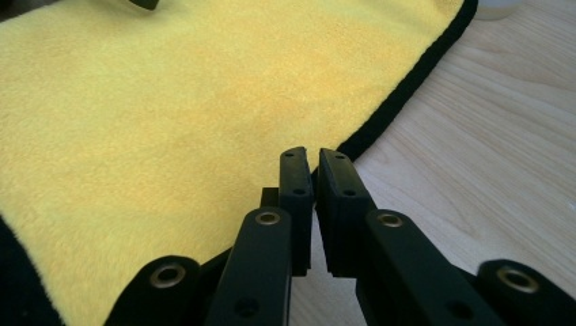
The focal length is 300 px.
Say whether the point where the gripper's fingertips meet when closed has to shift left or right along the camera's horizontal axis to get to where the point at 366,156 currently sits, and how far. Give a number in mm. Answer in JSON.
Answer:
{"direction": "right", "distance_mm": 30}

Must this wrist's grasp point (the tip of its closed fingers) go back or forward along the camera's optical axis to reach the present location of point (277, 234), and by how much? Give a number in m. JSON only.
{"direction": "back", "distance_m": 0.047}

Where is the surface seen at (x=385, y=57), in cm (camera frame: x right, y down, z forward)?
(6.0, -6.5, 18.2)

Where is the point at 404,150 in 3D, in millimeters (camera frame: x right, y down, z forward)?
(59, -6, 150)

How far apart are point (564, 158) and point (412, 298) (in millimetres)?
163

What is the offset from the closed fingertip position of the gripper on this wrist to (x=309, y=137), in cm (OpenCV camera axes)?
(0.1, -1.8, 2.5)

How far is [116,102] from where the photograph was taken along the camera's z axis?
0.483 feet

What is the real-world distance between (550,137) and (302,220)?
0.163 meters

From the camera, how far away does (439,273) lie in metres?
0.052

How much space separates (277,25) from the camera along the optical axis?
18.9 centimetres

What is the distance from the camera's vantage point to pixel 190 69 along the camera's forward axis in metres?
0.166

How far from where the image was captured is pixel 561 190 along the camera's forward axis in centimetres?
14.2

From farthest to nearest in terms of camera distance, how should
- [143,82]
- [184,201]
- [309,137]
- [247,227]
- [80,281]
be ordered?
[143,82]
[309,137]
[184,201]
[80,281]
[247,227]

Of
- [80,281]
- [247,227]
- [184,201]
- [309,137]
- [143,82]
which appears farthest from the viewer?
[143,82]

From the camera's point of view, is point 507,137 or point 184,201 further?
point 507,137

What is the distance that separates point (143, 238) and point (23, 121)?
9.3 cm

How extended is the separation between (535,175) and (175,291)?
17.2 cm

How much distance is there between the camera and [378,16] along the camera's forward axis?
20.1cm

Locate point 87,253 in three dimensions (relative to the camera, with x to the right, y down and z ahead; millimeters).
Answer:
(-64, 29, 93)

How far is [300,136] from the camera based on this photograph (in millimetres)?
138

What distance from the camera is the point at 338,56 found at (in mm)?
178

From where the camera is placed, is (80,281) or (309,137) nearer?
(80,281)

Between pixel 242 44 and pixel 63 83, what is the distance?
99 mm

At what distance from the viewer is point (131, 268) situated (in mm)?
92

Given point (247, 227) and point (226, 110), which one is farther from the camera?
point (226, 110)

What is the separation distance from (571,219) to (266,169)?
5.54 inches

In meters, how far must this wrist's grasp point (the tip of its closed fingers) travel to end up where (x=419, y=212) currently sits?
0.057
